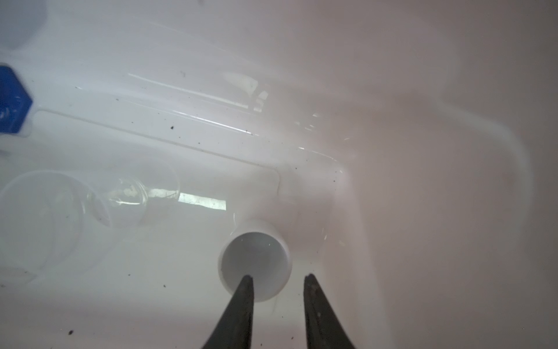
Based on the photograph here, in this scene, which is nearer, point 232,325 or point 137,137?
point 232,325

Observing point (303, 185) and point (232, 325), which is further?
point (303, 185)

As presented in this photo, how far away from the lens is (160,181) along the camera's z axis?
0.479 ft

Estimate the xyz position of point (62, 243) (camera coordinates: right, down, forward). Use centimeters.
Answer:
(-15.9, 4.8, 14.4)

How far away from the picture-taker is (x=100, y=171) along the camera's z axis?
141 mm

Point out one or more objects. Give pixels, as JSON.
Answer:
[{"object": "tiny glass dish", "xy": [126, 196]}, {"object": "clear petri dish", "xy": [39, 223]}, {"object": "small white cup", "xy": [255, 259]}]

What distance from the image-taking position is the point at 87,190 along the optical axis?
14.2 cm

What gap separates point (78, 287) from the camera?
0.150 meters

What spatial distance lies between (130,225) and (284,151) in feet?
0.420

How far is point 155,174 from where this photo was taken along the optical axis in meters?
0.145

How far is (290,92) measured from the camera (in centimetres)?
14.7

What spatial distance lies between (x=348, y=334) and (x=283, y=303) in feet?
0.231

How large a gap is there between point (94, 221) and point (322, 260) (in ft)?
0.590

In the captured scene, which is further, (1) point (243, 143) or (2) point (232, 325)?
(1) point (243, 143)

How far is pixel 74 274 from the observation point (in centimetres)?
14.8

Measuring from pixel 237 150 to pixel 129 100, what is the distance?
0.080 meters

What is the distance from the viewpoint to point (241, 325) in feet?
0.214

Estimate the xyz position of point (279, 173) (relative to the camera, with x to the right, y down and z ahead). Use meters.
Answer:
(0.002, -0.001, 0.154)
